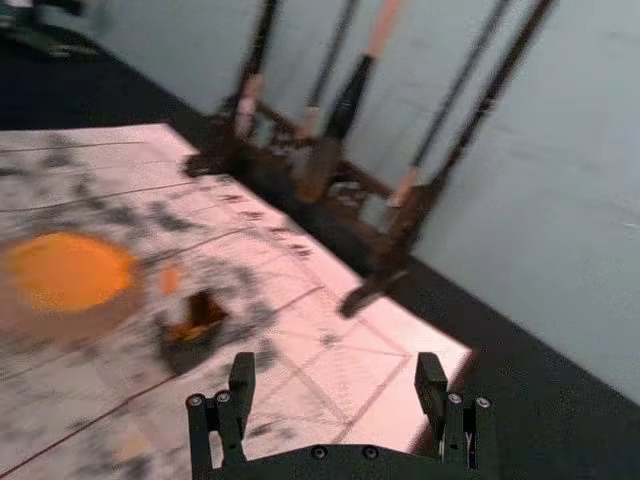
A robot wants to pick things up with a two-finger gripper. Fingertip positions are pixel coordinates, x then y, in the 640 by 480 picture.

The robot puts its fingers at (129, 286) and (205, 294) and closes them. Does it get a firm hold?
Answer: No

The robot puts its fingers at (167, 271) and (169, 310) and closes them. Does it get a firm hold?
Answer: Yes

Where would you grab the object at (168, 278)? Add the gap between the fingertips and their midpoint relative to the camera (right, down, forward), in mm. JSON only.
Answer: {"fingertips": [[162, 273], [176, 307]], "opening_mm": 38, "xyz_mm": [-113, 38, 301]}

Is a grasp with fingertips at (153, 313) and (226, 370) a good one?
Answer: Yes

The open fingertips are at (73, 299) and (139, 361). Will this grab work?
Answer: No

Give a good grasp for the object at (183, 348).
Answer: [[137, 331], [236, 348]]

